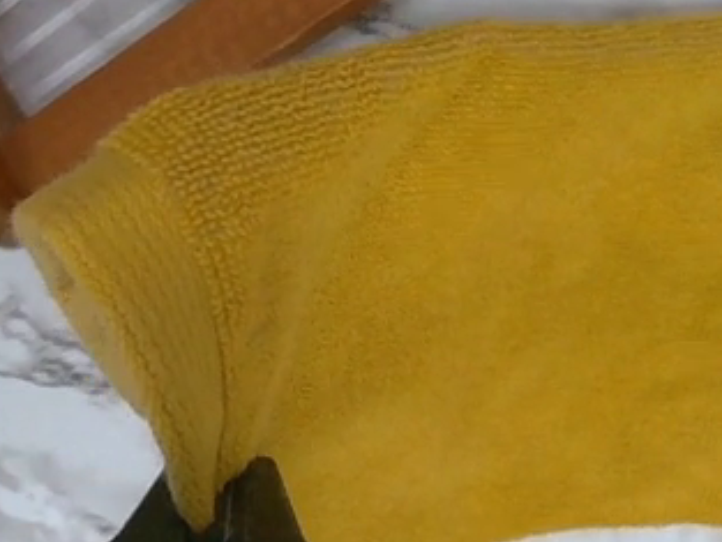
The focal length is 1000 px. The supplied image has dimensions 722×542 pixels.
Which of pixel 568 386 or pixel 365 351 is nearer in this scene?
pixel 365 351

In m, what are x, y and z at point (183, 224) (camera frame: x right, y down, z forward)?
(-0.024, -0.006, 0.132)

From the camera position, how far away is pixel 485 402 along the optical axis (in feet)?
0.758

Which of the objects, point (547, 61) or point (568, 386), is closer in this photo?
point (547, 61)

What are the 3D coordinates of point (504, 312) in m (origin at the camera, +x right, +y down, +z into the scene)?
(0.031, 0.010, 0.224)

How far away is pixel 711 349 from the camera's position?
0.767ft

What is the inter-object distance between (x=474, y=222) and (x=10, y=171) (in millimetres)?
103

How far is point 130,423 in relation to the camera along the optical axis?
0.265 metres

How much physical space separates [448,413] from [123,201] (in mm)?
121

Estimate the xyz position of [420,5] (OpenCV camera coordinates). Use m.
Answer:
(0.013, -0.058, 0.229)

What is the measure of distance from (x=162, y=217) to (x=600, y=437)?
147mm

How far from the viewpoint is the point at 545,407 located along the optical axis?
9.31 inches

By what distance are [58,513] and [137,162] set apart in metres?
0.177

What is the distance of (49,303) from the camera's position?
0.258 m

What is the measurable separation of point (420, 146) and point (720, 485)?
11.6 cm

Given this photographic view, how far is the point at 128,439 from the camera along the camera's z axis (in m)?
0.267

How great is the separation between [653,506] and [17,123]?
0.181m

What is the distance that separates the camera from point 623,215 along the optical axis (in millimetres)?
224

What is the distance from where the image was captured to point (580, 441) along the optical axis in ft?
0.793

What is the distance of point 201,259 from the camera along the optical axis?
134mm
